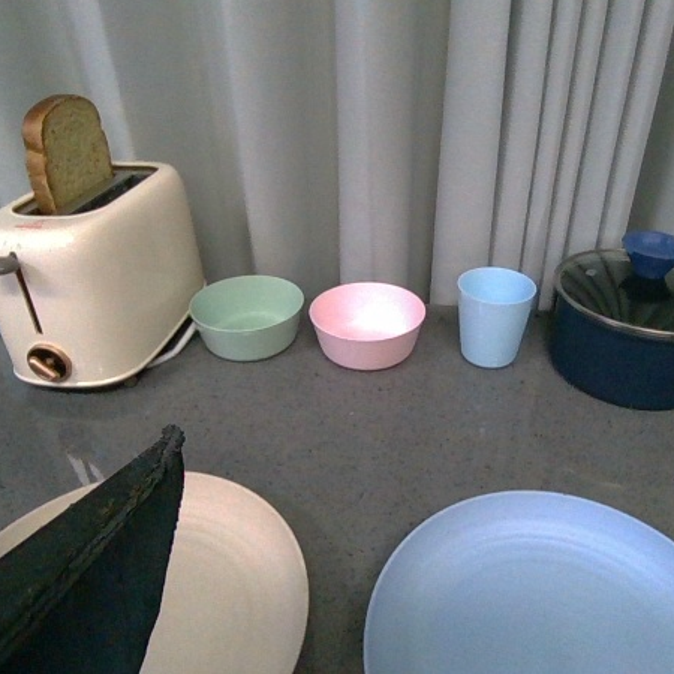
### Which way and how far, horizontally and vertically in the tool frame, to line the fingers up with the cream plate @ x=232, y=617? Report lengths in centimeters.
Move 9.6 cm to the left and 26.3 cm down.

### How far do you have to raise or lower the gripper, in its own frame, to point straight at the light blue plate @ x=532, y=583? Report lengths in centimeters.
It's 27.0 cm down.

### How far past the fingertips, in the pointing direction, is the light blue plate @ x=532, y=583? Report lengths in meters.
It's 0.173 m.

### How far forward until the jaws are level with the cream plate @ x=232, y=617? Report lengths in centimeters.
14.3 cm from the fingertips.

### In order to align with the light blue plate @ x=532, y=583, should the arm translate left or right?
Right!

